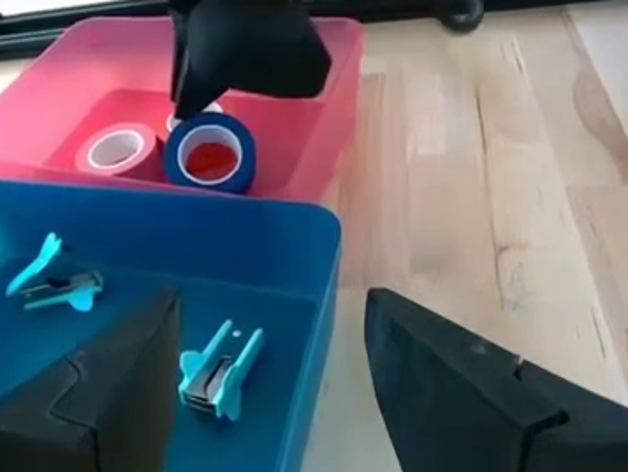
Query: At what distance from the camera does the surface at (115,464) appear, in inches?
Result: 2.5
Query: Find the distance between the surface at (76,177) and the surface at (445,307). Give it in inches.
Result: 9.1
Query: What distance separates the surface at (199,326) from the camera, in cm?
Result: 32.2
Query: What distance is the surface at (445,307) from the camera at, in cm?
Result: 32.2
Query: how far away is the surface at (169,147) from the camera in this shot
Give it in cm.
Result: 36.3
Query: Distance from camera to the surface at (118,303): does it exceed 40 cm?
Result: no
